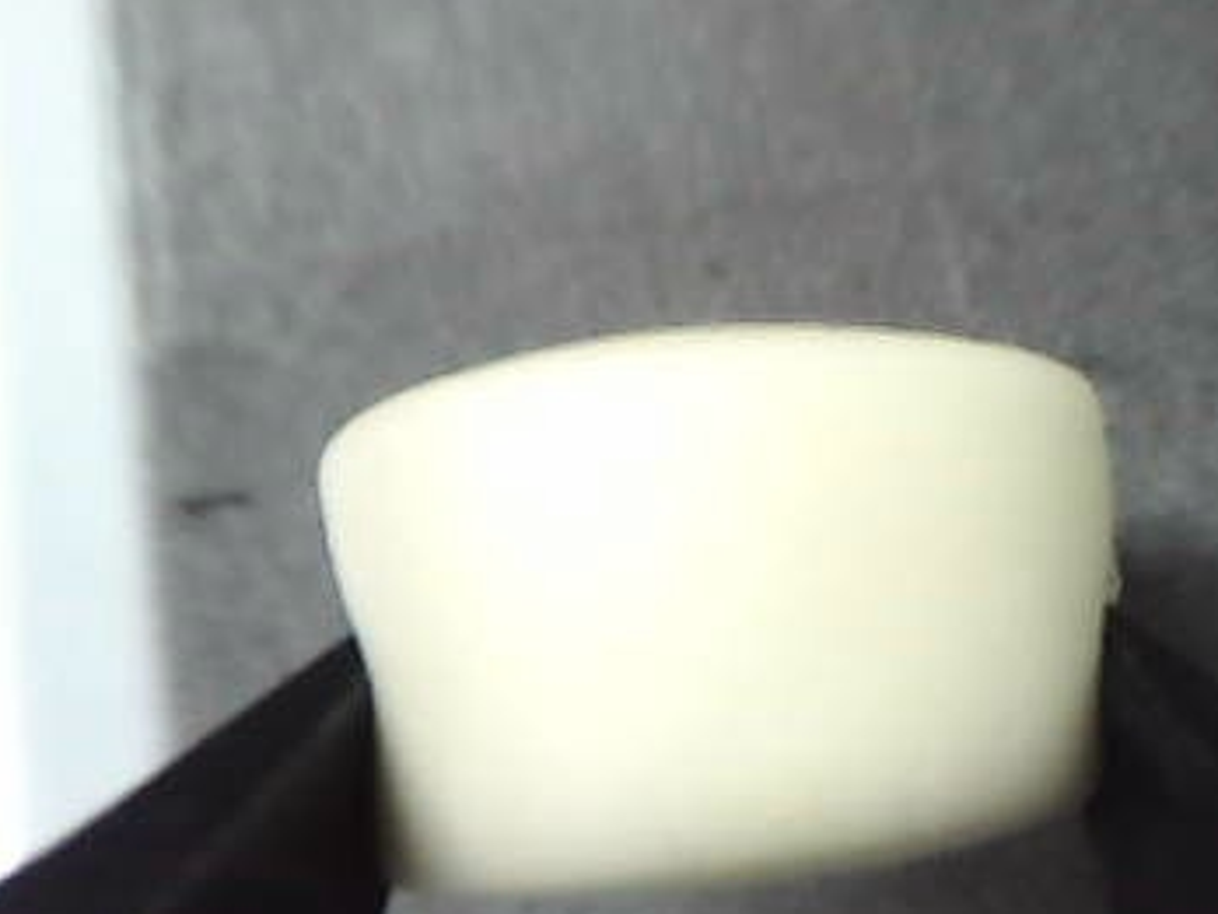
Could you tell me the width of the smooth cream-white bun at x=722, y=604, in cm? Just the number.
3.2
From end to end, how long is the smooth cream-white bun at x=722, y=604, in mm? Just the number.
52
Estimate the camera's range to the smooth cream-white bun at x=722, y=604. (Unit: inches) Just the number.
3.7
